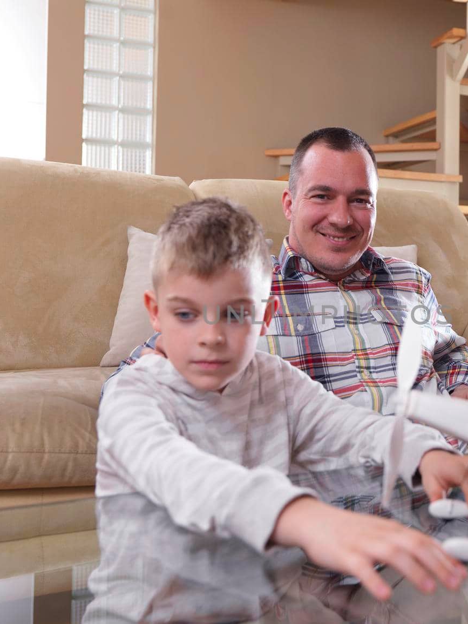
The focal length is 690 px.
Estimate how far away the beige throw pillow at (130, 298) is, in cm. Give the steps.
Edge pixels: (137, 228), (109, 367)
Real span: about 32.6 cm
Span in pixels = sqrt((137 - 109)^2 + (367 - 228)^2) = 142 px
Distance = focal length * real span / span in pixels = 690 * 32.6 / 142 = 158.4 cm
